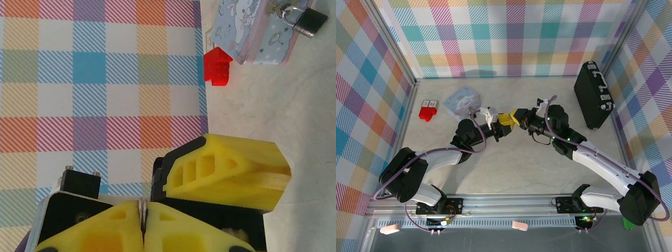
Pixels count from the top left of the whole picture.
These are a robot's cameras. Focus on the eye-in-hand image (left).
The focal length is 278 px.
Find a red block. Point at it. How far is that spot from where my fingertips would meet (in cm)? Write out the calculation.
Where the fingertips would meet: at (142, 217), depth ≈ 9.3 cm
Red block: at (218, 67), depth ≈ 59.1 cm
Forward = object depth - fingertip depth = 59.1 - 9.3 = 49.8 cm
Right of the fingertips ≈ 17.0 cm
Down from the fingertips ≈ -13.1 cm
Straight-line distance = sqrt(forward^2 + right^2 + down^2) = sqrt(49.8^2 + 17.0^2 + (-13.1)^2) = 54.2 cm
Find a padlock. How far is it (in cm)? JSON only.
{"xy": [303, 17], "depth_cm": 36.1}
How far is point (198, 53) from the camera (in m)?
0.81
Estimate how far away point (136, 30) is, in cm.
77.9
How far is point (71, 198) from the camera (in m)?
0.15
